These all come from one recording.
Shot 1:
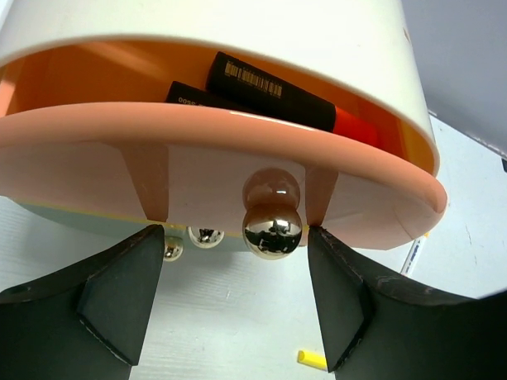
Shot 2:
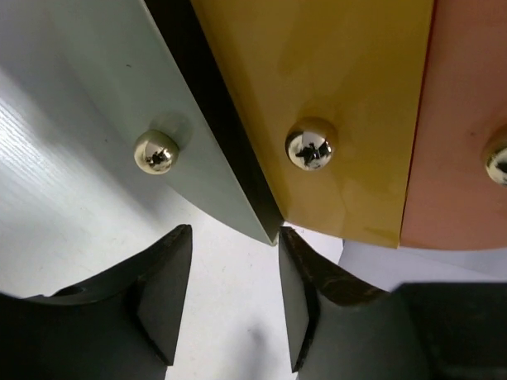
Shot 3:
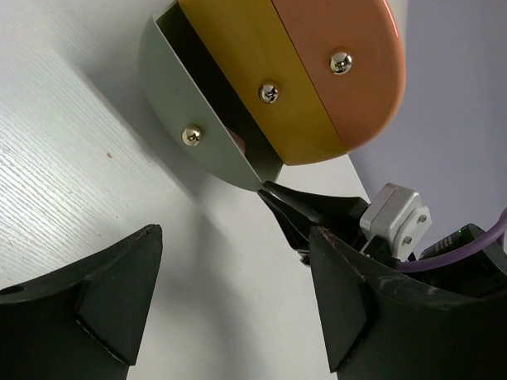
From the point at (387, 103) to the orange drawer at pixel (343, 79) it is 48 millimetres.
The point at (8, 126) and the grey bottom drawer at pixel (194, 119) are 160 millimetres apart.
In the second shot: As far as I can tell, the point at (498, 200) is 133 millimetres from the camera.
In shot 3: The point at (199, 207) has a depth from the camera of 413 millimetres.
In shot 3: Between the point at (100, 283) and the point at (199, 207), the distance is 327 millimetres.
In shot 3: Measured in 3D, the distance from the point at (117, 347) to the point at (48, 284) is 34 millimetres.
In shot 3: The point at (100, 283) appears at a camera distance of 87 millimetres.
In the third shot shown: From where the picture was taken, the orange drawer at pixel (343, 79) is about 295 millimetres away.
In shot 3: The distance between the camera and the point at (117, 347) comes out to 98 millimetres.
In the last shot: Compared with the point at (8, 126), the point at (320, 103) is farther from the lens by 65 millimetres.
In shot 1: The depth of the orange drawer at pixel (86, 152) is 92 millimetres.
